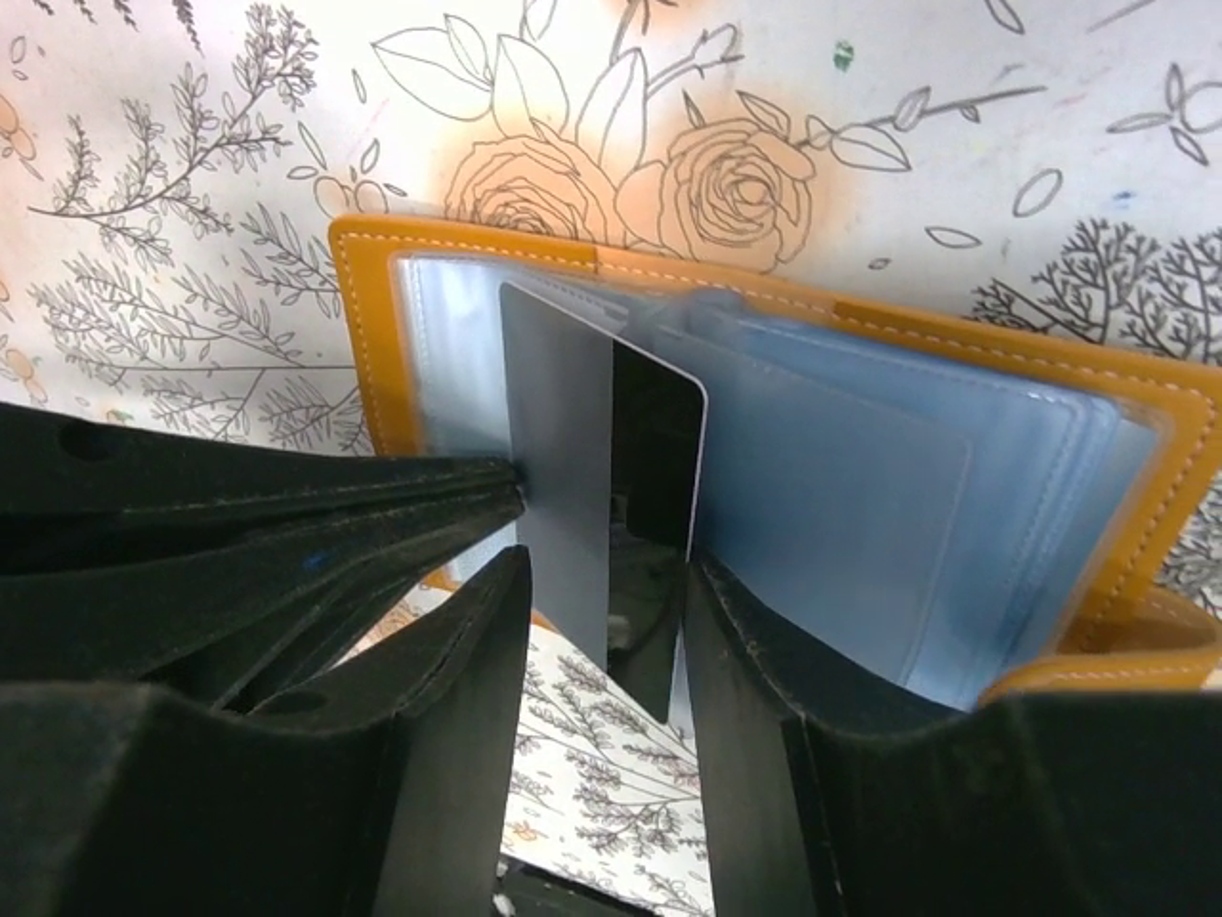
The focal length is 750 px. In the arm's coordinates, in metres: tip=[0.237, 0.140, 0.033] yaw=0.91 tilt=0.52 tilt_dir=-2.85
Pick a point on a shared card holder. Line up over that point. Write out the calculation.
Shared card holder: at (1003, 482)
Where the gripper would land: (610, 558)
Error right in the image: about 0.064 m
Error up in the image: about 0.037 m
Image right, in the arm's axes = (cos(yaw), sin(yaw)) = (cos(0.91), sin(0.91)) = (0.614, 0.790)
Image up, in the arm's axes = (-sin(yaw), cos(yaw)) = (-0.790, 0.614)
Move = error right * image right + error up * image up = 0.064 * (0.614, 0.790) + 0.037 * (-0.790, 0.614) = (0.010, 0.073) m
Goal = tip + move = (0.237, 0.140) + (0.010, 0.073) = (0.247, 0.213) m
Length of the move = sqrt(0.010^2 + 0.073^2) = 0.074 m
Lined up to begin with (within 0.02 m)? 0.074 >= 0.02, so no
